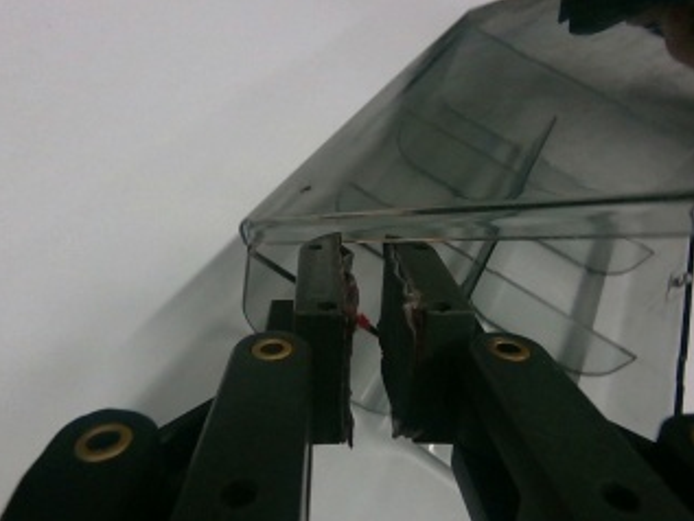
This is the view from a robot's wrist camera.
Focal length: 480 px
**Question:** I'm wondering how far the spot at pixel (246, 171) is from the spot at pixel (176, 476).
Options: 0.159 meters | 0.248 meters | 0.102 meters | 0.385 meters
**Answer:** 0.159 meters

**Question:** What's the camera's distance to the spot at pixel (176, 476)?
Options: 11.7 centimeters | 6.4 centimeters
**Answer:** 6.4 centimeters

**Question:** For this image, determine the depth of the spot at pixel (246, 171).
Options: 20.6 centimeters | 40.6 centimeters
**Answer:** 20.6 centimeters

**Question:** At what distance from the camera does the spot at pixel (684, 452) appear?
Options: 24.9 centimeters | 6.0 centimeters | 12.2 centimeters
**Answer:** 6.0 centimeters

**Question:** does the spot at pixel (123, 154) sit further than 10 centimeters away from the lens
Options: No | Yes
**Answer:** Yes

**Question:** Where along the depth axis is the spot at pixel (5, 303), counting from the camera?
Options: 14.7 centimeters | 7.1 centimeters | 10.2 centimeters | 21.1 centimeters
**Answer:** 14.7 centimeters

